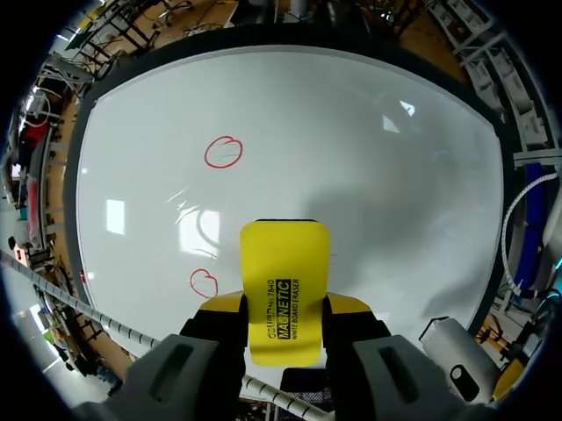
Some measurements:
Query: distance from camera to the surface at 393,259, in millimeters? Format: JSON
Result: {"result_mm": 184}
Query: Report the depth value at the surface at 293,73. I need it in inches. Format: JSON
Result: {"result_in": 6.7}
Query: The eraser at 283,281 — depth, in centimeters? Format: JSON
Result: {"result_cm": 9.2}
